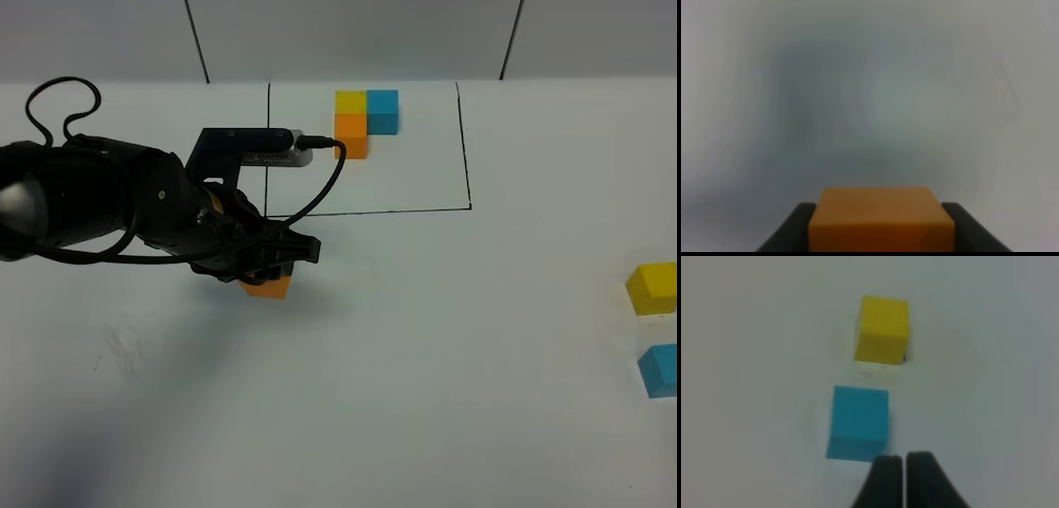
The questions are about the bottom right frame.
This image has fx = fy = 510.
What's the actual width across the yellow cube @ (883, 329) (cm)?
4.1 cm

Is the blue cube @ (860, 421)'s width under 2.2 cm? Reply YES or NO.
NO

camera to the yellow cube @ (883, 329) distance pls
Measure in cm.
40.7 cm

